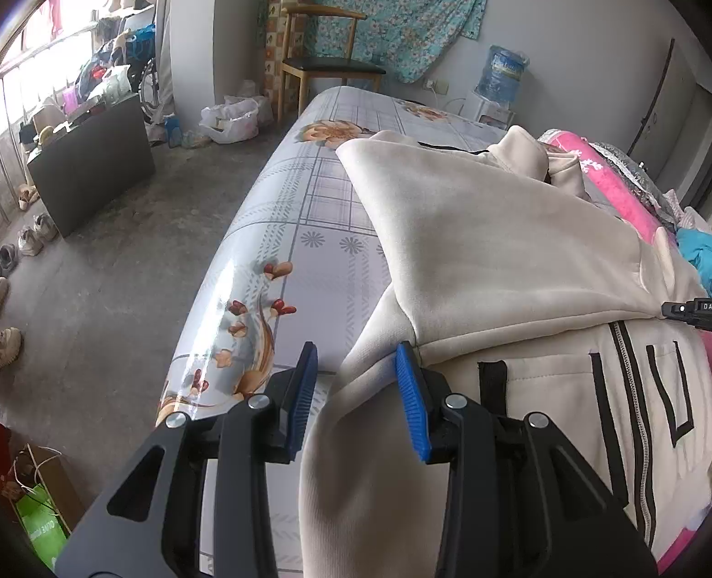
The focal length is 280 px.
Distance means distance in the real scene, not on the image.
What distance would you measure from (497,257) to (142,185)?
4.371ft

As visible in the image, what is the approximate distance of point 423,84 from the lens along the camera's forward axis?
4.706 ft

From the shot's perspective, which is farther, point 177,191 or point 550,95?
point 550,95

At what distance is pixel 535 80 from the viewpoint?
4.039 feet

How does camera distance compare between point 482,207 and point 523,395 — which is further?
point 482,207

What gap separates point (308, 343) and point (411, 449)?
0.065m

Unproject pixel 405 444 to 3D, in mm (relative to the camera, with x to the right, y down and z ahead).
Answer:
(21, 66, 105)

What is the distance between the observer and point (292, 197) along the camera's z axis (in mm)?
198

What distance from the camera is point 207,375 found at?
11.5 centimetres

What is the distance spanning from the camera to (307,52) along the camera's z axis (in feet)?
4.138

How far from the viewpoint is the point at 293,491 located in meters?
0.090

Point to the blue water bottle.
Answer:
[503,73]

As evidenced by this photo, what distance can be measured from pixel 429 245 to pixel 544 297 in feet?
0.295

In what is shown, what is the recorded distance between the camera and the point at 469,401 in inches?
2.92

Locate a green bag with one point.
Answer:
(42, 529)

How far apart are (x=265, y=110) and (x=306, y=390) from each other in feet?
5.143

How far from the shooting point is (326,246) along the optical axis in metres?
0.172

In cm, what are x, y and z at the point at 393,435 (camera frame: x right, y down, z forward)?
(1.6, 6.3, 10.8)

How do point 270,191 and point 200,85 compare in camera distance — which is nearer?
point 270,191
